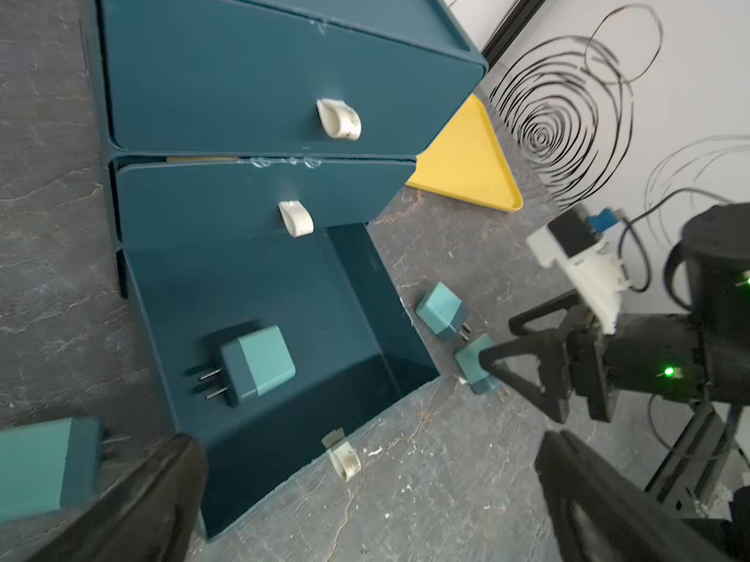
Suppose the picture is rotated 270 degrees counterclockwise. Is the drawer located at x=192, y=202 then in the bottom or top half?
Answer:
top
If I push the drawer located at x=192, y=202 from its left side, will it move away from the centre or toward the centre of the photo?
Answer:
toward the centre
